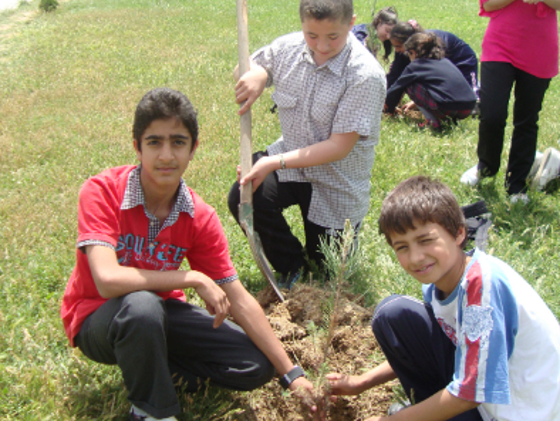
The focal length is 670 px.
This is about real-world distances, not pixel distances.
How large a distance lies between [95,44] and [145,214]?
9430 millimetres

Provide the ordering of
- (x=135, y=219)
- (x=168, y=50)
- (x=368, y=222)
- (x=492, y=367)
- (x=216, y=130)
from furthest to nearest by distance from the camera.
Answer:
1. (x=168, y=50)
2. (x=216, y=130)
3. (x=368, y=222)
4. (x=135, y=219)
5. (x=492, y=367)

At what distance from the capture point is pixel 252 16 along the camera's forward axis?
47.1 ft

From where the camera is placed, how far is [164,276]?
2.40 meters

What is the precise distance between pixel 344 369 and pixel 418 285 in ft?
2.14

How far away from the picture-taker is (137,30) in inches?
505

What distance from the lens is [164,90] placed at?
2.39m

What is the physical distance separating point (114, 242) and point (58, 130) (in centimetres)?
426

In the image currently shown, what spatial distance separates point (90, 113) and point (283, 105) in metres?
4.13

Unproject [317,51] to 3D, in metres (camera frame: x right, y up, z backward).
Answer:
(0.18, 0.74, -3.10)

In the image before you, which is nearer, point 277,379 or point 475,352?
point 475,352

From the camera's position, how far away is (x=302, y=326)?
308 cm

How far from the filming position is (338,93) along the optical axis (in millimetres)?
3175

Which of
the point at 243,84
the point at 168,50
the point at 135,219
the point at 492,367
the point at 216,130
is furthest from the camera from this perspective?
the point at 168,50

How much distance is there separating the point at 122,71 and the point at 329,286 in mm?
6472

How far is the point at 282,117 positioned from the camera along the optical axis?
341 centimetres

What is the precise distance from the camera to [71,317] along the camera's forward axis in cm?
257

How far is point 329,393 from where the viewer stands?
2.43 m

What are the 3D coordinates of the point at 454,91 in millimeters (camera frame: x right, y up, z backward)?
(1607, 1093, -6086)

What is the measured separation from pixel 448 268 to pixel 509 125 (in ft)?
15.5

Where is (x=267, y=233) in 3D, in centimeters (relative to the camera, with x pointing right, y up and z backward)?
(-6, -12, -347)

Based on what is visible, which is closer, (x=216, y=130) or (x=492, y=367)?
(x=492, y=367)

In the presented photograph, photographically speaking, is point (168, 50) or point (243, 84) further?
point (168, 50)
